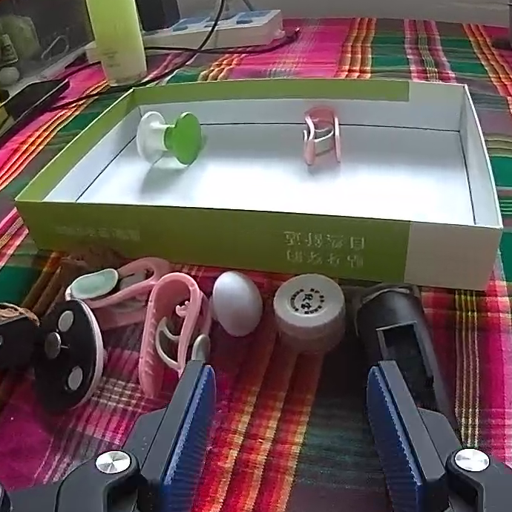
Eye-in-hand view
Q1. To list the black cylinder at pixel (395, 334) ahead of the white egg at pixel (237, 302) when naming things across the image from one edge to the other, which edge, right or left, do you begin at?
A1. right

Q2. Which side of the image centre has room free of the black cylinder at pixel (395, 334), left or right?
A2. left

